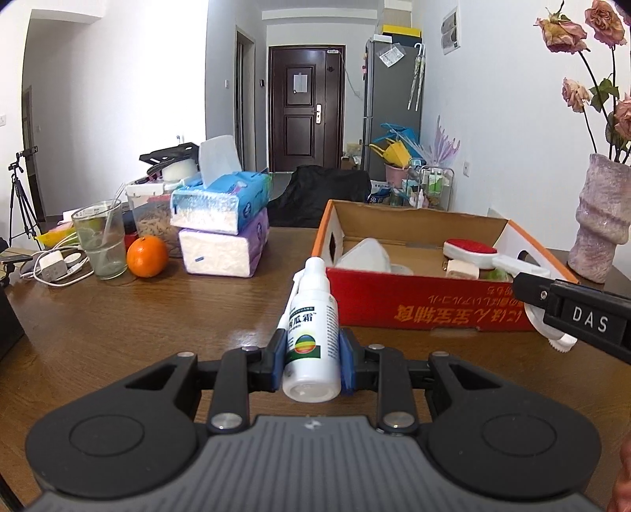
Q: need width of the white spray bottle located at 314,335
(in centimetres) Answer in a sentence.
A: In reality, the white spray bottle located at 314,335 is 2.6 centimetres wide.
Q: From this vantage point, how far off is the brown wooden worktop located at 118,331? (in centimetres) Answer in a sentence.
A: Measured from the camera, the brown wooden worktop located at 118,331 is 28.1 centimetres away.
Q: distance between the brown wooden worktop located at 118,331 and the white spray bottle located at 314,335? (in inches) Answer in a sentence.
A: The distance of the brown wooden worktop located at 118,331 from the white spray bottle located at 314,335 is about 10.7 inches.
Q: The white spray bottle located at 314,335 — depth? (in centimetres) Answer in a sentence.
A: From the lens, the white spray bottle located at 314,335 is about 13.7 centimetres away.
